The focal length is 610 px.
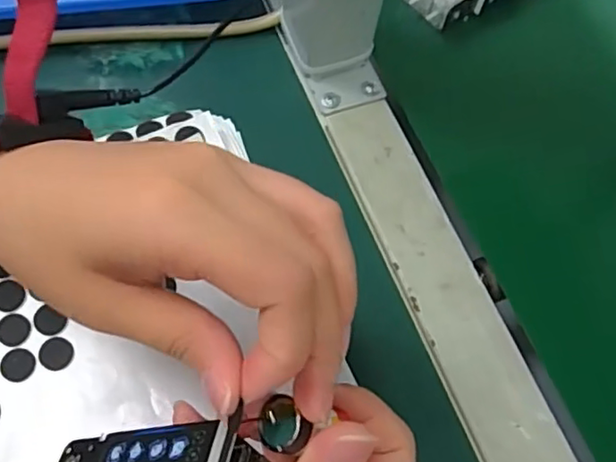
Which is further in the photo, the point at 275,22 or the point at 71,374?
the point at 275,22

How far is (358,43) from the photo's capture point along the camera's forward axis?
0.338 meters

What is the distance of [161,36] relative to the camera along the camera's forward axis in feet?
1.185

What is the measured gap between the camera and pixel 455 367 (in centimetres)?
29.2

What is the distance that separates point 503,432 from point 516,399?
16 millimetres

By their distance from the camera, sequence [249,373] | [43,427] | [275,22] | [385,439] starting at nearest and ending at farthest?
[249,373], [385,439], [43,427], [275,22]

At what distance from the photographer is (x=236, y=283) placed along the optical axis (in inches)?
5.96

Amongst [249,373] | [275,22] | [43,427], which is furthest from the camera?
[275,22]

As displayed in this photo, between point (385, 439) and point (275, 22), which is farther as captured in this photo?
point (275, 22)

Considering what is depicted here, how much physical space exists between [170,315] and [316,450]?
57mm

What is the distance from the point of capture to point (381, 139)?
1.126 ft

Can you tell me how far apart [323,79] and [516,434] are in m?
0.212

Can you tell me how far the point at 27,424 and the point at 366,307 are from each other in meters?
0.166

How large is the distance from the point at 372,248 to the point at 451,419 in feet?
0.297

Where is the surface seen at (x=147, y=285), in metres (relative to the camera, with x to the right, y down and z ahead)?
(-0.047, 0.016, 0.171)

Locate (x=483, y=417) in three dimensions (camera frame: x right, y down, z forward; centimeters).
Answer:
(7.9, 8.6, 28.3)

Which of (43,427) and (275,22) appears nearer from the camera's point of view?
(43,427)

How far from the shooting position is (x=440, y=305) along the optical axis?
1.002ft

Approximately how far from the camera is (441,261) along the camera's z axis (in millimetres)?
315

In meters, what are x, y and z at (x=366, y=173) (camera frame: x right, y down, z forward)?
(0.030, -0.030, 0.334)

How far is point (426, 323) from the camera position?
0.301 meters

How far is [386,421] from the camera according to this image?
0.204 metres

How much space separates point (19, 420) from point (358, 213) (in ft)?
0.623
